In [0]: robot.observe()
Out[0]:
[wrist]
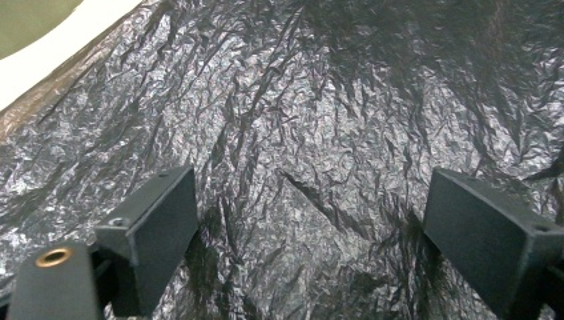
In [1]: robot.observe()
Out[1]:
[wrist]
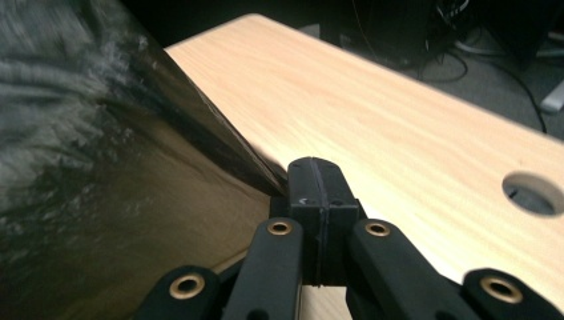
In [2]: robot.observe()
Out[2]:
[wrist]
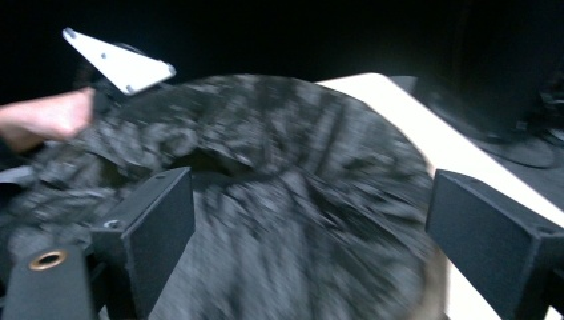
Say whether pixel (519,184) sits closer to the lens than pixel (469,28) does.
Yes
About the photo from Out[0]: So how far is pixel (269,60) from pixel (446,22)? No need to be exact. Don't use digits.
Four inches
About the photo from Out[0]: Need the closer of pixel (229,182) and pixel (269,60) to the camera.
Pixel (229,182)
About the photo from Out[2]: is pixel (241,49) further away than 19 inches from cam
Yes
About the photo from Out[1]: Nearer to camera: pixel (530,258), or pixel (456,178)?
Pixel (530,258)
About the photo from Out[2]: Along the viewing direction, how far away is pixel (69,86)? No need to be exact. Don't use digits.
Forty inches
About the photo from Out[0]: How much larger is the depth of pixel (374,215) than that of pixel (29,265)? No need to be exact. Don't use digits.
Two inches
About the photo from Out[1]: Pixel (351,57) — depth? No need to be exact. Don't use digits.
Eighteen inches
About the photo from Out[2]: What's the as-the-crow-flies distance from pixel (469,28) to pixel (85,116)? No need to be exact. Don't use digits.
Sixty-one inches
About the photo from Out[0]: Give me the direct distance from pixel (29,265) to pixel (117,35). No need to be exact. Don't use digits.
Five inches
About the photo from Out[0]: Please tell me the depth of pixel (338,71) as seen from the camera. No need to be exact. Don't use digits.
Five inches
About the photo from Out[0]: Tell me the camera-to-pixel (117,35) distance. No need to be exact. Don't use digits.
Six inches
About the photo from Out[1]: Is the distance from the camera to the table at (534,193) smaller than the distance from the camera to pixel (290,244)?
No
